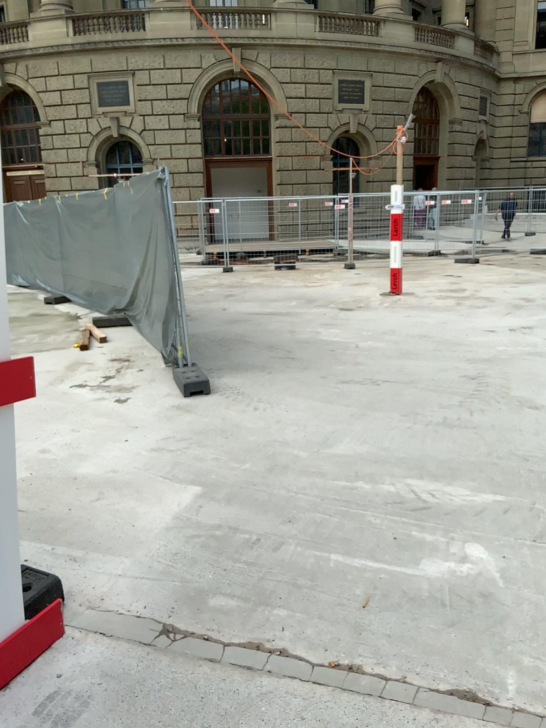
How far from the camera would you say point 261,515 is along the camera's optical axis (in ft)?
10.9

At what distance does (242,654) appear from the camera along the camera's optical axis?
225 cm

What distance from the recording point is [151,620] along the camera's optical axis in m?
2.46

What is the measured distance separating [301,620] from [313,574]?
1.08 ft

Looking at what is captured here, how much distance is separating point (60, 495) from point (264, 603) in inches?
63.7

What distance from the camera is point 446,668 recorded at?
2.18 metres

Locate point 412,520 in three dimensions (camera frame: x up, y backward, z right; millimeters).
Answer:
(-844, -3219, 735)

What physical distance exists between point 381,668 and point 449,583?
25.5 inches

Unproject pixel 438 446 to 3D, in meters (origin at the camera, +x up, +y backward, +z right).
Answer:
(-0.59, -4.21, 1.14)

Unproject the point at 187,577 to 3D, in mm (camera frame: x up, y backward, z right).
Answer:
(-986, -2768, -396)

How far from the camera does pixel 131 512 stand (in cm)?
338

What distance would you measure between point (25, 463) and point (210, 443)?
1.24m

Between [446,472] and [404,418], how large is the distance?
101 centimetres

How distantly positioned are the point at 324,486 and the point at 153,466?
1.14 m

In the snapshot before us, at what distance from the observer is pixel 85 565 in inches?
113

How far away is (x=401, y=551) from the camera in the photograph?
9.61 feet

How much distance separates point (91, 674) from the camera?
7.00ft

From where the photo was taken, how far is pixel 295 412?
4.93 meters
